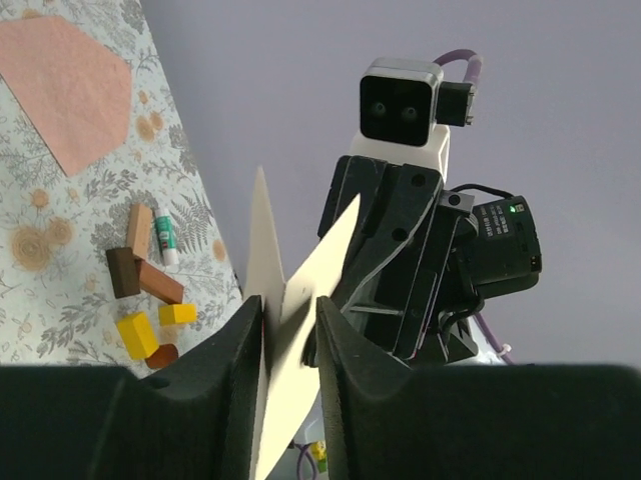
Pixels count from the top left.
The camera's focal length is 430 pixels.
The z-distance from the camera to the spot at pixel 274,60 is 743 mm.
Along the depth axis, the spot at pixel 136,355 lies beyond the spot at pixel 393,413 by 453 mm.
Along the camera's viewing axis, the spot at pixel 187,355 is 90 mm out.
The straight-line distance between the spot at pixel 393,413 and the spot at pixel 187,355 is 58 mm.
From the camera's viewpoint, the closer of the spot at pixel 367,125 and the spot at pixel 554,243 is the spot at pixel 367,125.
